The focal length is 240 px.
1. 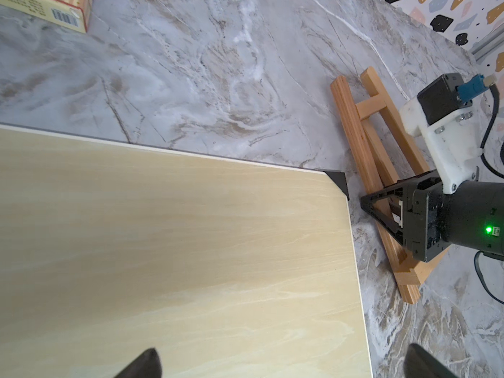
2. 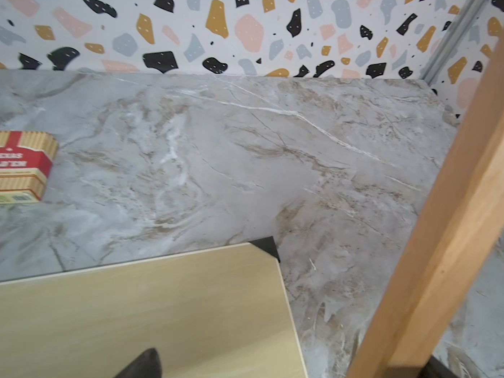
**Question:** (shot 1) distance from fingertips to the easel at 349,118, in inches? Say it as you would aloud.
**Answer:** Eleven inches.

